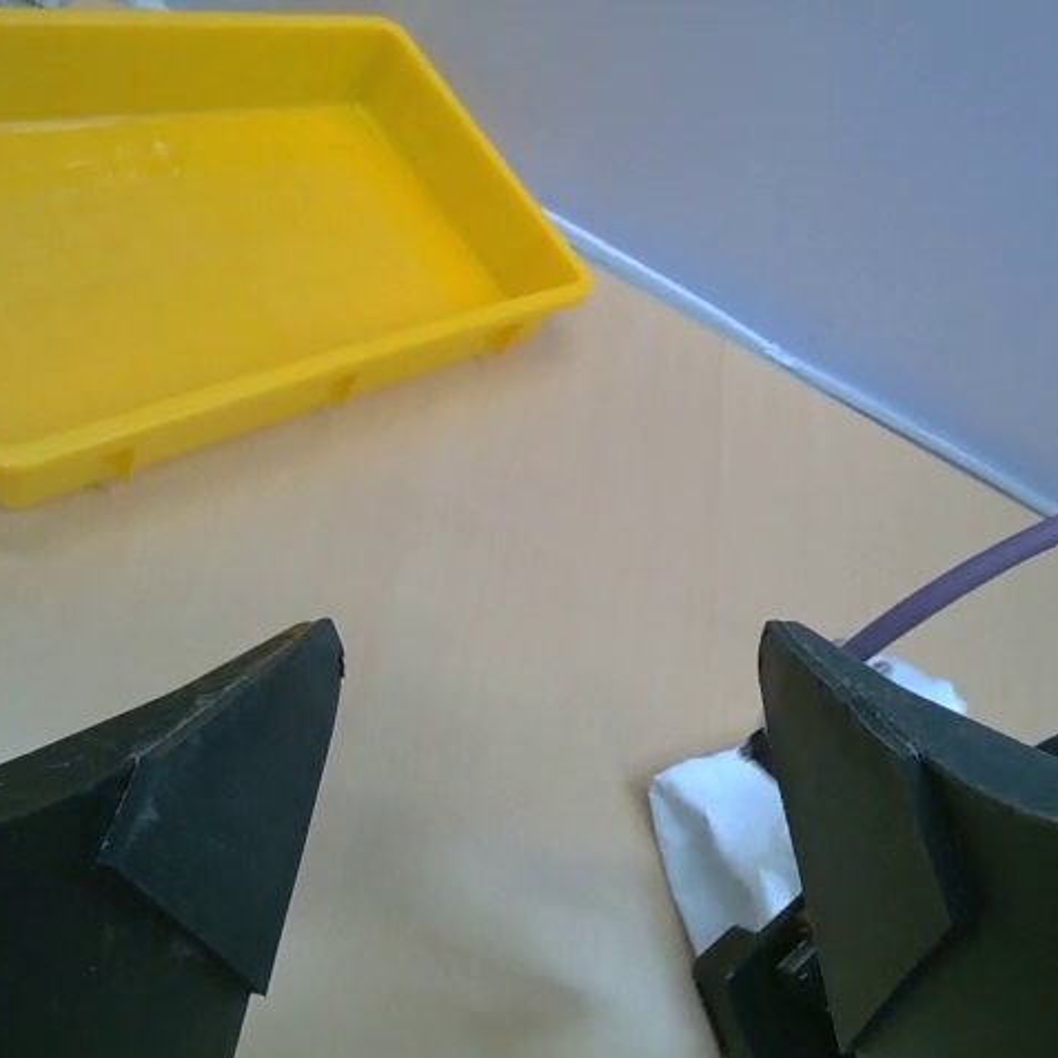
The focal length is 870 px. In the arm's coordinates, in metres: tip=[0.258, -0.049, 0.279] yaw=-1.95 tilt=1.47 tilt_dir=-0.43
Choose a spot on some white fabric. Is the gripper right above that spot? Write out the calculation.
White fabric: pixel (717, 810)
Where the gripper would land: (252, 904)
Error right in the image ≈ 0.226 m
Error up in the image ≈ 0.064 m
Image right, in the arm's axes = (cos(yaw), sin(yaw)) = (cos(-1.95), sin(-1.95)) = (-0.370, -0.929)
Image up, in the arm's axes = (-sin(yaw), cos(yaw)) = (0.929, -0.370)
Move = error right × image right + error up × image up = 0.226 × (-0.370, -0.929) + 0.064 × (0.929, -0.370) = (-0.024, -0.234) m
Target = tip + move = (0.258, -0.049) + (-0.024, -0.234) = (0.234, -0.283) m
Distance to move = √((-0.024)² + (-0.234)²) = 0.235 m
Lined up (within 0.02 m)? 0.235 ≥ 0.02, so no
